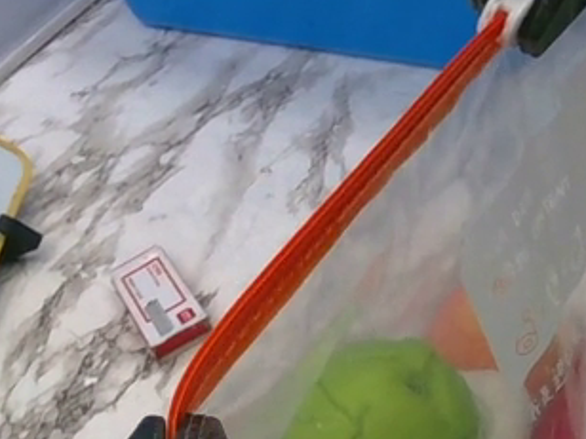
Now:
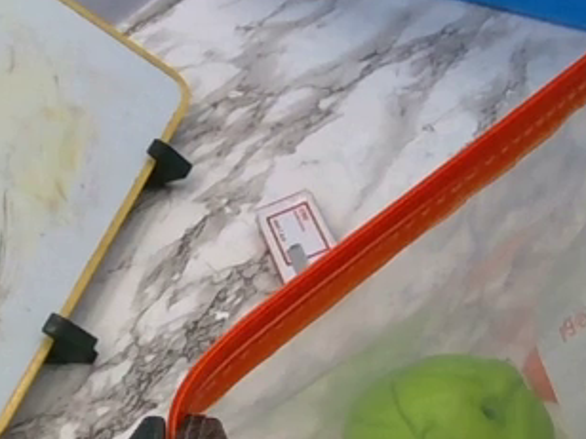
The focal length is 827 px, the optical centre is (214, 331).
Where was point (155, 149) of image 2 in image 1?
[2, 224]
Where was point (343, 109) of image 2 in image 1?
[183, 161]
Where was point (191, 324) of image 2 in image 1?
[60, 394]
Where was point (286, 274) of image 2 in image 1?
[147, 331]
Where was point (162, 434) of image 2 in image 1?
on the gripper
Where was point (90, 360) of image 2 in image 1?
out of view
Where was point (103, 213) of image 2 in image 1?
out of view
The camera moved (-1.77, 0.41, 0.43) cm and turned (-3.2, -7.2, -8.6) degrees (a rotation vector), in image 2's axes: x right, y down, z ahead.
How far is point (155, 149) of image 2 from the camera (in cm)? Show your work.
Match in image 1: (2, 224)
Lens distortion: small
Corrected for the turn = (2, 224) rotated by (3.2, 7.2, 8.6) degrees = (129, 157)
Disparity in x = 129 - 155 = -26 px
Pixels from centre = 129 - 214 = -85 px
Depth = (focal length * move right - pixels from centre * move ahead) / disparity = (827 * (-1.77) - (-85) * 0.43) / (-26) = (-1463.79 - (-36.55)) / (-26) = -1427.24 / (-26) = 54.9 cm
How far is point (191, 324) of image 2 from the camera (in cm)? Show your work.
Match in image 1: (60, 394)
Lens distortion: small
Corrected for the turn = (60, 394) rotated by (3.2, 7.2, 8.6) degrees = (161, 332)
Disparity in x = 161 - 191 = -30 px
Pixels from centre = 161 - 214 = -53 px
Depth = (focal length * move right - pixels from centre * move ahead) / disparity = (827 * (-1.77) - (-53) * 0.43) / (-30) = (-1463.79 - (-22.79)) / (-30) = -1441 / (-30) = 48.0 cm
